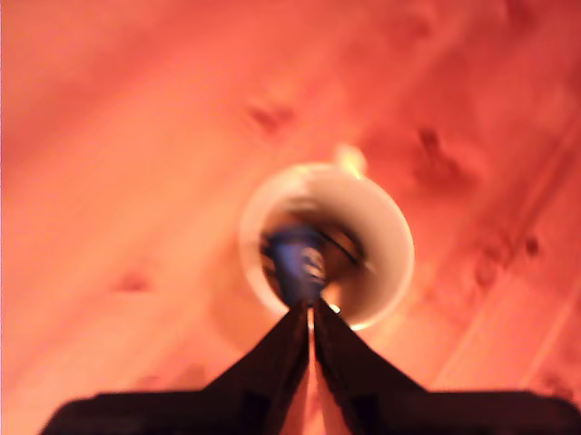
1. What is the depth value of point x=394, y=414? A rough figure will do. Don't use digits.
Fifty-four millimetres.
2. What depth does the camera see point x=409, y=244 at? A rough figure will do. Don't use digits.
Two hundred nine millimetres.
3. Could you check if point x=450, y=156 is closer to the camera than 800 millimetres? Write 1 for yes and 0 for no.
1
4. Point x=169, y=75 and point x=409, y=244: distance? A rough figure will do. Don't use digits.
Two hundred twenty-one millimetres.
5. camera to point x=336, y=148 distance pls
A rough figure will do. Don't use digits.
Three hundred fourteen millimetres.
6. Work out how far point x=560, y=193 is from the camera's viewpoint. A rough figure will do. Don't use digits.
Three hundred thirty-two millimetres.
7. What's the camera depth reading for point x=363, y=91? A rough figure will do. Don't use digits.
Three hundred thirty-four millimetres.
8. Find the distance between point x=169, y=75 and the camera. A rough figure will do. Don't use digits.
Three hundred eleven millimetres.
